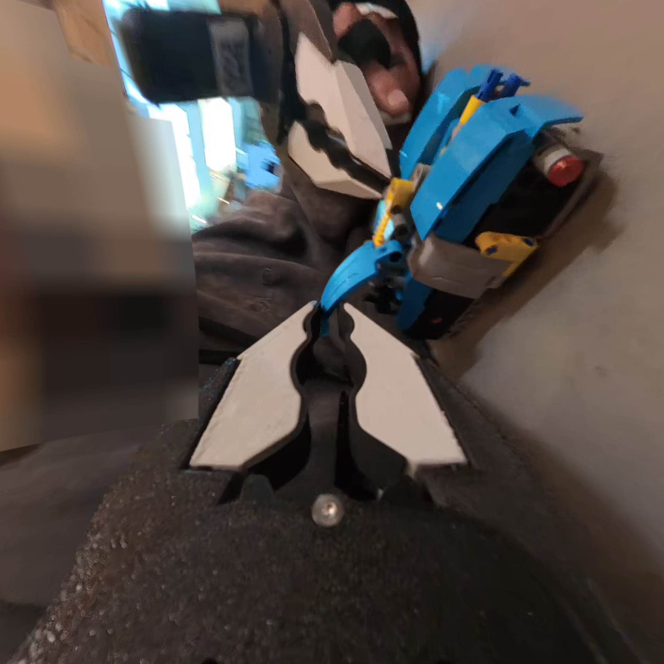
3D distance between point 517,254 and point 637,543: 4.1 inches
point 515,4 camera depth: 5.6 inches
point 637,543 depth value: 3.5 inches
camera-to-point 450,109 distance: 4.4 inches
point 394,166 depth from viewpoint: 5.5 inches
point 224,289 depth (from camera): 14.7 inches
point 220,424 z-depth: 2.9 inches
